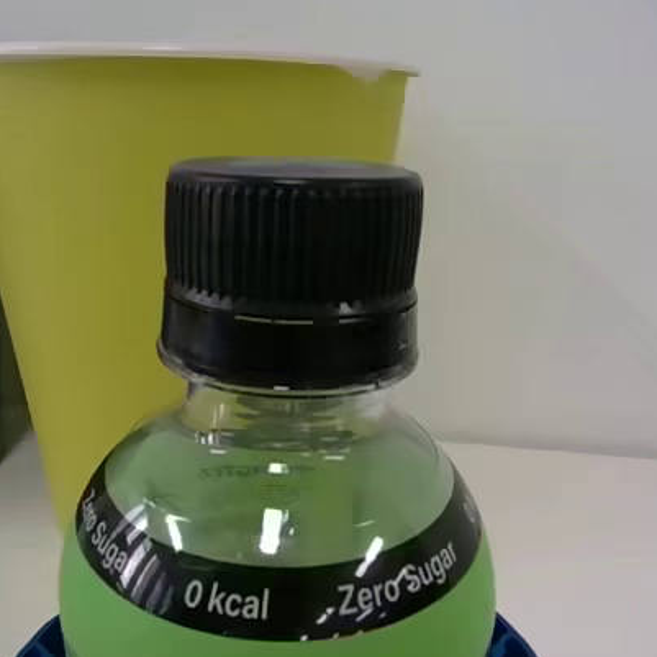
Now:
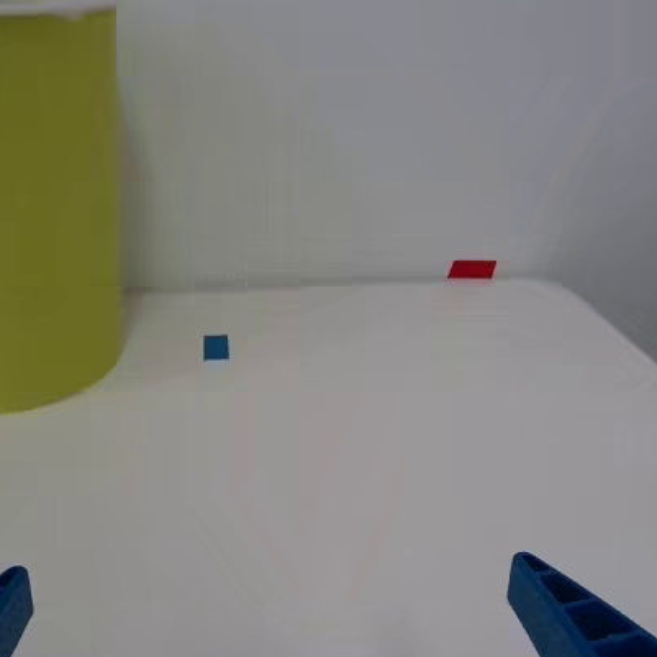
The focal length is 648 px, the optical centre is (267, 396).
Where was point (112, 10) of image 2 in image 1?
[411, 75]
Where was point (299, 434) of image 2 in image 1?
out of view
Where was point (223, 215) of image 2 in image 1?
[472, 350]
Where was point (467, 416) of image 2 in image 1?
out of view
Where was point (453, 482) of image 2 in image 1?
out of view
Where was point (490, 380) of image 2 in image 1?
out of view
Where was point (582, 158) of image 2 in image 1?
out of view
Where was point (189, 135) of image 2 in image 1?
[446, 250]
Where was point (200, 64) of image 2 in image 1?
[476, 166]
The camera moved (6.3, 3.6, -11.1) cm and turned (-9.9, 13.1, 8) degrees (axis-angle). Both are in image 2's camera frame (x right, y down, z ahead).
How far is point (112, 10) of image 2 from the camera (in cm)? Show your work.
Match in image 1: (411, 75)
Lens distortion: small
Corrected for the turn = (411, 75) rotated by (9.9, -13.1, -8) degrees = (210, -80)
Parallax in x = 210 - 112 = 98 px
Pixels from centre = 210 - 267 = -57 px
Depth = (focal length × move right - pixels from centre × move ahead) / parallax = (648 × 6.3 - (-57) × (-11.1)) / 98 = (4082.4 - 632.7) / 98 = 3449.7 / 98 = 35.2 cm
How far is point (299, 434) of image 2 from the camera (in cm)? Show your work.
Match in image 1: out of view, so can't triangulate
Depth ≈ 40.2 cm
